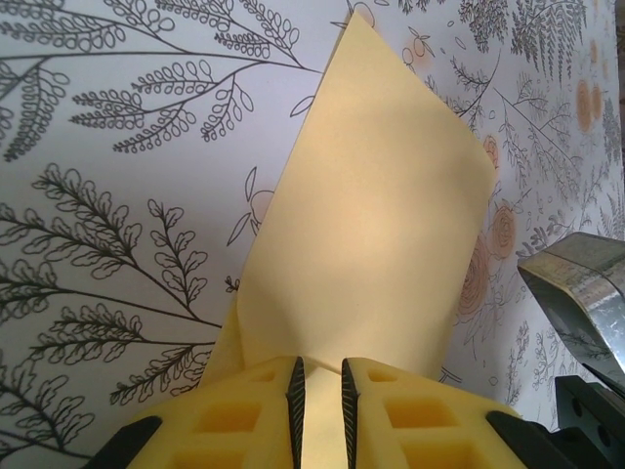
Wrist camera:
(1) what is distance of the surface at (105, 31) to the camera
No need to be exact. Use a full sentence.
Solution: From the look of it, the surface at (105, 31) is 70 mm from the camera.
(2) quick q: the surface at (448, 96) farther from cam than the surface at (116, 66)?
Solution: Yes
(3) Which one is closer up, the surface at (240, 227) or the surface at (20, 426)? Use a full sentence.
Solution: Comparing the surface at (240, 227) and the surface at (20, 426), the smaller distance from the camera belongs to the surface at (20, 426).
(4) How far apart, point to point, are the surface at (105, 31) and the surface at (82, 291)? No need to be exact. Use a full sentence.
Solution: The actual distance between the surface at (105, 31) and the surface at (82, 291) is close to 48 mm.
